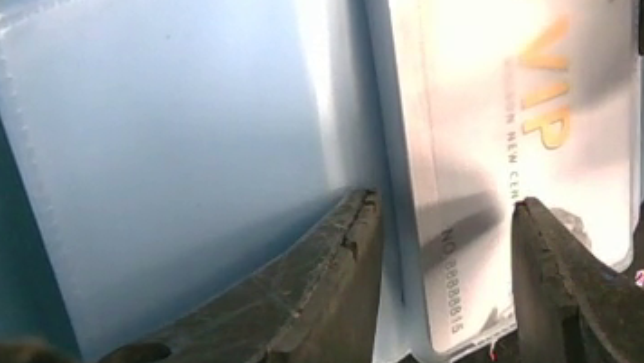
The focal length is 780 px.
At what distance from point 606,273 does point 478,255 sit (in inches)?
2.21

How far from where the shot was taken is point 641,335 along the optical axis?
78mm

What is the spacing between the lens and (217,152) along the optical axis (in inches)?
4.60

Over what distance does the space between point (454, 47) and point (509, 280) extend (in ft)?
0.182

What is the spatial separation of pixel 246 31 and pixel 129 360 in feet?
0.173

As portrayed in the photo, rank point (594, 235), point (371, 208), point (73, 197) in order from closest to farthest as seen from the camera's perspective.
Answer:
point (73, 197) → point (371, 208) → point (594, 235)

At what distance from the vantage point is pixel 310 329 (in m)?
0.086

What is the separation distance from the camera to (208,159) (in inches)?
4.58

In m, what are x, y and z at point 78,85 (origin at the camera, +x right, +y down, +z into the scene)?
(-0.029, -0.012, 0.100)

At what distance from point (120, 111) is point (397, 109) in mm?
49

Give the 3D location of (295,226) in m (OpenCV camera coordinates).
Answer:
(-0.004, 0.007, 0.132)

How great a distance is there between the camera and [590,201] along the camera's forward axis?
6.42 inches

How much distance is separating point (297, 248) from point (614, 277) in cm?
4.5

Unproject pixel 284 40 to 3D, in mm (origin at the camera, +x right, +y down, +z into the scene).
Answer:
(-5, -21, 120)

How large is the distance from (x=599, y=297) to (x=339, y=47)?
2.33 inches

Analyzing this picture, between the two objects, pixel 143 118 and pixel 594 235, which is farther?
pixel 594 235

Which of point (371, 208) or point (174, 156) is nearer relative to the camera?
point (174, 156)

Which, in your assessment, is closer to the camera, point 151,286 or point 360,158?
point 151,286

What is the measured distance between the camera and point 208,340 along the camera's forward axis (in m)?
0.084

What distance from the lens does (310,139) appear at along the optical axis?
0.129 metres

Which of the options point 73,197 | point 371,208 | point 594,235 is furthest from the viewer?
point 594,235

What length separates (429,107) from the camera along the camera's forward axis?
0.445 feet

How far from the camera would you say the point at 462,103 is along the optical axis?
0.138 meters
